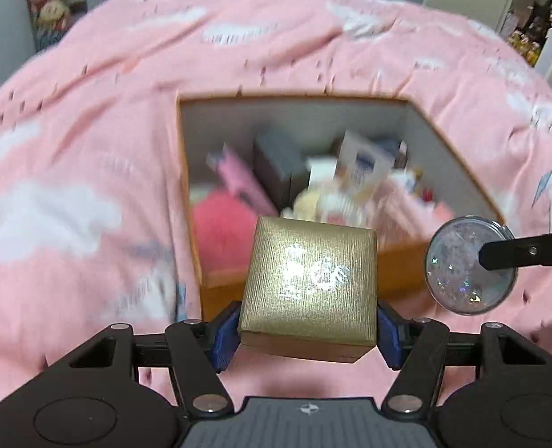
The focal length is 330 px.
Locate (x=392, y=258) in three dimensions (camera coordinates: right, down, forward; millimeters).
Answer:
(93, 28, 252)

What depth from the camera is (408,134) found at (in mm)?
405

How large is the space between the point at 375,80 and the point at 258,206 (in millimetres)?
372

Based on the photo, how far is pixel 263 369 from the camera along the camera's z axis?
24.6cm

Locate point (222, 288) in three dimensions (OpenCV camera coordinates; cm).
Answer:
(-3.5, 4.1, 21.0)

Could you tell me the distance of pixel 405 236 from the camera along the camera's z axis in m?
0.303

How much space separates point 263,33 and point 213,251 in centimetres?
55.7

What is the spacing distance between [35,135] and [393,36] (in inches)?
36.26

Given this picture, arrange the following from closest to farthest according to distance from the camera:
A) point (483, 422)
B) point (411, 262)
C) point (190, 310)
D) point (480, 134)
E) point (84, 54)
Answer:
point (483, 422) → point (411, 262) → point (190, 310) → point (480, 134) → point (84, 54)

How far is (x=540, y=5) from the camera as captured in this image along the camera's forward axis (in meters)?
2.600

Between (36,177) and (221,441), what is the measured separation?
353 mm

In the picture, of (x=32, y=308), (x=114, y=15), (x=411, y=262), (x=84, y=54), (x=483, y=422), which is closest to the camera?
(x=483, y=422)

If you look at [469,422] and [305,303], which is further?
[305,303]

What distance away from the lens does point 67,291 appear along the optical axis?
0.214 m

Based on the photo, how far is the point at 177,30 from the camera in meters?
0.633

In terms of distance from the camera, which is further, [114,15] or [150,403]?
[114,15]

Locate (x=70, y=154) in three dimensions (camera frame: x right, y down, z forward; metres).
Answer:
(-0.243, -0.081, 0.329)

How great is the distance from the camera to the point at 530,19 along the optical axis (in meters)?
2.846

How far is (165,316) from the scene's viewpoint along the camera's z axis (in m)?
0.264

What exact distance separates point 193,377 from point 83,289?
0.672ft

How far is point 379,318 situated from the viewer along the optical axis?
0.120 meters

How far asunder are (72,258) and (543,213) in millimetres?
522

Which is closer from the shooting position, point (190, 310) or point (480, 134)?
point (190, 310)
